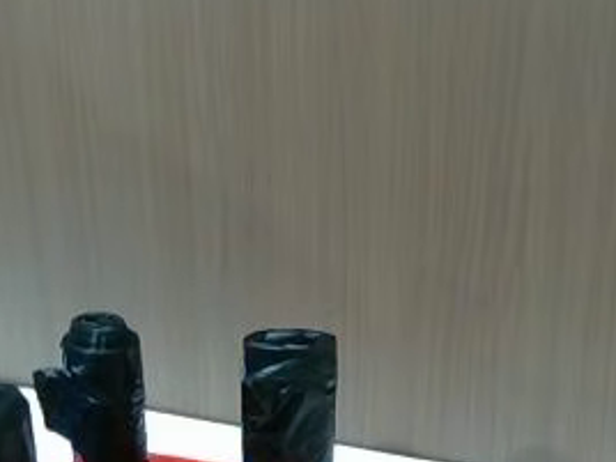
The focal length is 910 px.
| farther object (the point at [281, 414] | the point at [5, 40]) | point at [5, 40] |
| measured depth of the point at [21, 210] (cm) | 70 |
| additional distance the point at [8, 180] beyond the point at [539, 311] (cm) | 11 |
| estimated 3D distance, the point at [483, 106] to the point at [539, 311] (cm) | 14 |
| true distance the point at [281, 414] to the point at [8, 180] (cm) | 37 |
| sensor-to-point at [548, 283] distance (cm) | 57 |
